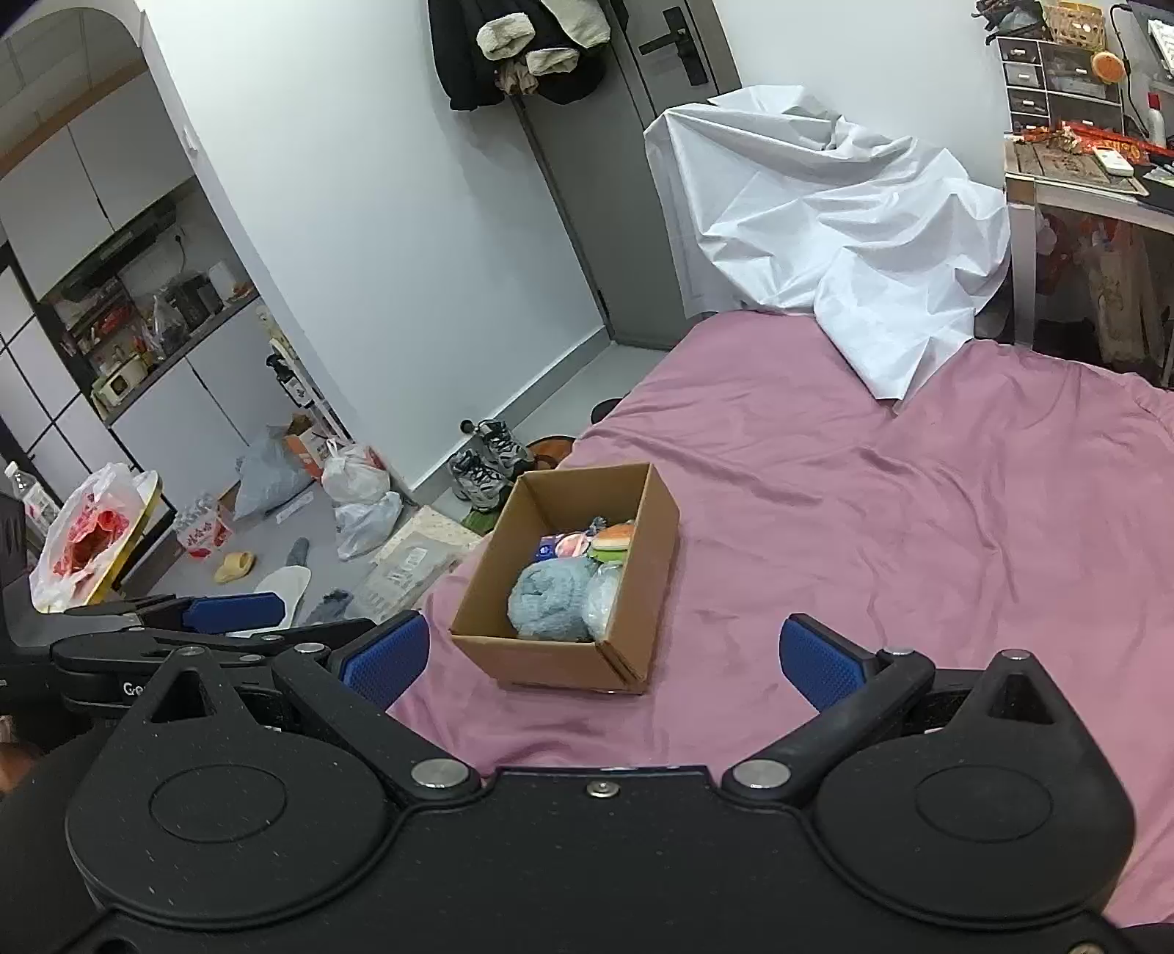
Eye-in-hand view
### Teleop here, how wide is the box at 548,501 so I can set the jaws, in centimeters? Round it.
18 cm

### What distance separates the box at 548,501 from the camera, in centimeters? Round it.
59 cm

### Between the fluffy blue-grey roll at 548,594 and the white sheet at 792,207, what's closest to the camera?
The fluffy blue-grey roll

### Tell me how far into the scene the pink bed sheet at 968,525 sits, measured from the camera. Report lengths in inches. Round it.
17 in

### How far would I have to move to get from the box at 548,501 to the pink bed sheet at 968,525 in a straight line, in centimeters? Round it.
43 cm

